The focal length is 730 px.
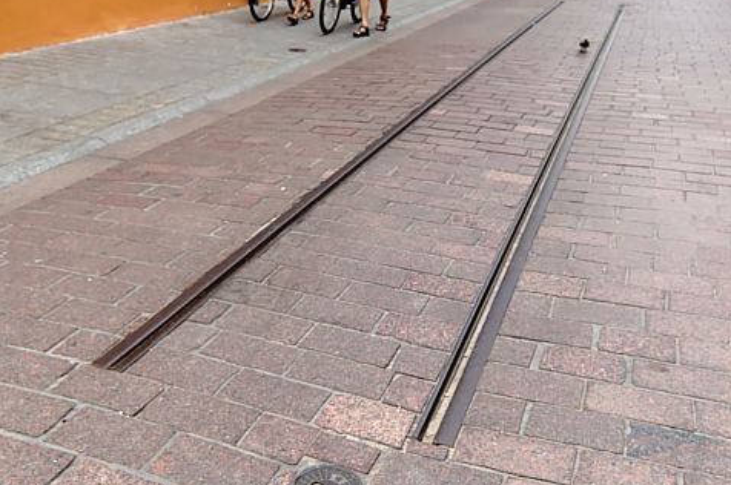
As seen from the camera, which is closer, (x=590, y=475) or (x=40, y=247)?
(x=590, y=475)

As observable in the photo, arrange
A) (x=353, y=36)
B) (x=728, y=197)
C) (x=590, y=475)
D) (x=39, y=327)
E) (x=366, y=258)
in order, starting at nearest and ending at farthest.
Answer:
(x=590, y=475)
(x=39, y=327)
(x=366, y=258)
(x=728, y=197)
(x=353, y=36)

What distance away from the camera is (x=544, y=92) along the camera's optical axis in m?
7.56

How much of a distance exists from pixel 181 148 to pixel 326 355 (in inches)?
124

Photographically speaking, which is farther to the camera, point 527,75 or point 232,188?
point 527,75

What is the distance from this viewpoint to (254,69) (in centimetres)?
828

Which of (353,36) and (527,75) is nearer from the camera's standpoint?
(527,75)

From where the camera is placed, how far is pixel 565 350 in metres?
3.16

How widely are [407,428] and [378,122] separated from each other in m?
4.11

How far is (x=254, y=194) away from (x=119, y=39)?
5900mm

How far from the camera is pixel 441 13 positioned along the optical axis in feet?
43.0

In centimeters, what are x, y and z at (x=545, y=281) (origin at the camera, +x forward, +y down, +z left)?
(375, 20, -93)

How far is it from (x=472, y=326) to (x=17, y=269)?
7.69 feet

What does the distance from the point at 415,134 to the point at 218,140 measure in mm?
1627

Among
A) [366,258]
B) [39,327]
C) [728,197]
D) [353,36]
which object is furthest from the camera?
[353,36]

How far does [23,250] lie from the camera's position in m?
4.04

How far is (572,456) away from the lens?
2.57m

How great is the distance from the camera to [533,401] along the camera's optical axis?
9.36 feet

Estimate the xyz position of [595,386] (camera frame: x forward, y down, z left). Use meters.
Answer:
(2.93, 0.58, -0.92)

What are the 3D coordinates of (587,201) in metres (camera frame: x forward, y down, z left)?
(4.78, -0.27, -1.47)

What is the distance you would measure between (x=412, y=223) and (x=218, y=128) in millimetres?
2572

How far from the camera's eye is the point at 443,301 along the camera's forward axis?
354 centimetres

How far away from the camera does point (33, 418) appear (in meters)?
2.75
